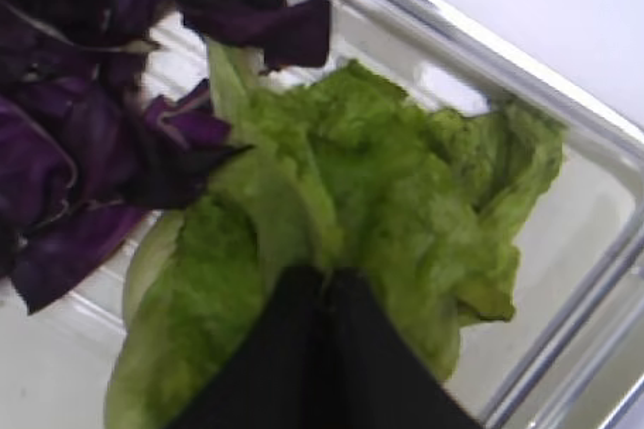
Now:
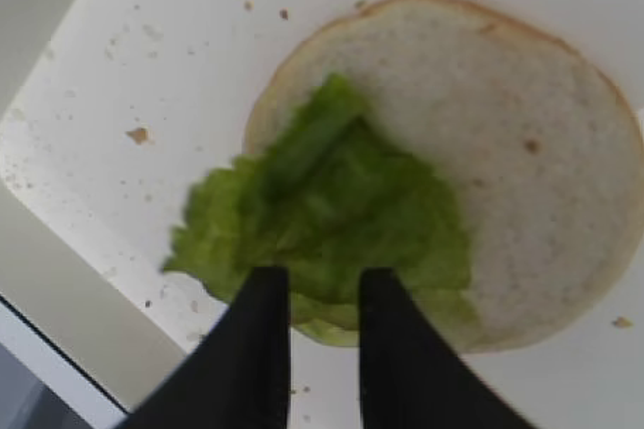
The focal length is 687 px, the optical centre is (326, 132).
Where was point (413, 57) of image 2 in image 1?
out of view
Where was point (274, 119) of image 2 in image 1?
out of view
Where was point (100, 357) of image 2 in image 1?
out of view
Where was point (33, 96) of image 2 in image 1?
out of view
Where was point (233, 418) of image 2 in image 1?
on the gripper
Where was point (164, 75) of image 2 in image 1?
out of view
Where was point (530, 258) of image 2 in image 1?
out of view
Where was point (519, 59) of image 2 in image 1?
out of view
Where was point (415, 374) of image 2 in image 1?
on the gripper
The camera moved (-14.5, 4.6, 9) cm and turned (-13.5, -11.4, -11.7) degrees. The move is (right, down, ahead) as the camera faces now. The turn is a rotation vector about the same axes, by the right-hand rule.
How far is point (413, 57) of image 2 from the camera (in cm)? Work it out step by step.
Same point in image 1: out of view, so can't triangulate
Estimated depth ≈ 15.3 cm
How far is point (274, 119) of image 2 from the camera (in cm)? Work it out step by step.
Same point in image 1: out of view, so can't triangulate
Estimated depth ≈ 16.9 cm
